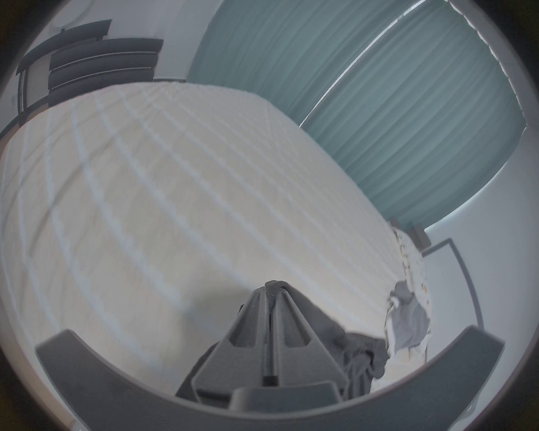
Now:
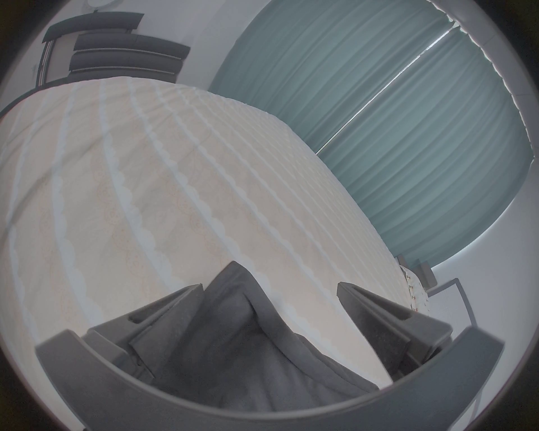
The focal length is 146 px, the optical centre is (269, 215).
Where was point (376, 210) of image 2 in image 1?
[364, 174]
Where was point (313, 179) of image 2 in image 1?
[291, 147]
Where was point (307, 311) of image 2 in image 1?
[277, 241]
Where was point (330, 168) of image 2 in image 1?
[315, 138]
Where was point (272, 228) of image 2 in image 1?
[246, 184]
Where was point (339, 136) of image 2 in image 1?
[322, 104]
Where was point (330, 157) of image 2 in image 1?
[315, 125]
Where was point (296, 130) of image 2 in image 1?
[279, 104]
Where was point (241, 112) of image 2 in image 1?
[220, 96]
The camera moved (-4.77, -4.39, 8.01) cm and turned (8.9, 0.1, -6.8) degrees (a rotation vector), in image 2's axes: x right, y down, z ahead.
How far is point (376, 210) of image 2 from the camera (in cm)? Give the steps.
Same point in image 1: (364, 174)
Lens distortion: too large to triangulate
Estimated depth ≈ 114.4 cm
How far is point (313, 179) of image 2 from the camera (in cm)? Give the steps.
Same point in image 1: (291, 147)
Lens distortion: small
Corrected for the turn = (291, 147) rotated by (-8.9, -0.1, 6.8) degrees = (296, 176)
Parallax in x = 296 − 313 = -17 px
Pixels from centre = 296 − 269 = 27 px
Depth = (focal length × move right − pixels from centre × move ahead) / parallax = (146 × (-4.77) − 27 × 8.01) / (-17) = (-696.42 − 216.27) / (-17) = -912.69 / (-17) = 53.7 cm
